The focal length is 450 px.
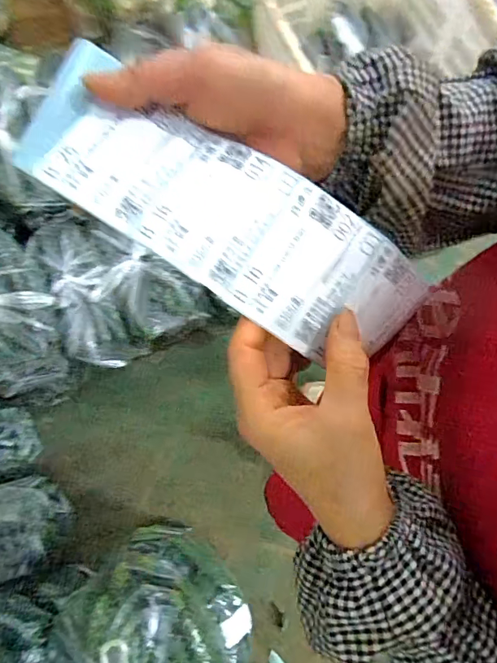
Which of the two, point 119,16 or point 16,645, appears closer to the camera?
point 16,645

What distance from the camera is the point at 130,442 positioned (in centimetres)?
119.6

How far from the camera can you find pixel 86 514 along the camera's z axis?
1.16 meters

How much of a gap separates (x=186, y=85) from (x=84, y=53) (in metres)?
0.06

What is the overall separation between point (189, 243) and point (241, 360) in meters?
0.06

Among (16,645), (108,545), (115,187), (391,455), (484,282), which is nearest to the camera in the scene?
(115,187)

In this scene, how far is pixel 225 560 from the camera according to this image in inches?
44.84

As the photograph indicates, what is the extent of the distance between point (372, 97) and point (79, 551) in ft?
3.92

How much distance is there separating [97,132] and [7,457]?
1091mm

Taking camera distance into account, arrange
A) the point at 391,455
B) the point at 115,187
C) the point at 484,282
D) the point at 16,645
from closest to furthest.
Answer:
the point at 115,187 < the point at 484,282 < the point at 391,455 < the point at 16,645

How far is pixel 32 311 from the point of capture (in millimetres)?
1004

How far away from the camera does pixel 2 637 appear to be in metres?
0.77

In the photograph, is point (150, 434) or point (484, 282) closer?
point (484, 282)

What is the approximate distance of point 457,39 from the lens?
46.04 inches

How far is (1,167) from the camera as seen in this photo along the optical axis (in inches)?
42.09

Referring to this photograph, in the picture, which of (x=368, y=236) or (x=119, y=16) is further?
(x=119, y=16)

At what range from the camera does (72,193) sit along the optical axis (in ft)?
0.68

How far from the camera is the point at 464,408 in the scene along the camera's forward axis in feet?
0.84

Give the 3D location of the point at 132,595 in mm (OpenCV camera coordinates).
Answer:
(-197, 451, 770)

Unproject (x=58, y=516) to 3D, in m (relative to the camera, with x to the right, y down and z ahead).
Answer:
(-0.478, 0.466, 1.137)

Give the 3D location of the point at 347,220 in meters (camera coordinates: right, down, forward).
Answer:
(0.049, -0.055, 0.225)

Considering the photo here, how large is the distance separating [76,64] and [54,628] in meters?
0.94

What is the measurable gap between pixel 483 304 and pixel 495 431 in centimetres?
8.9
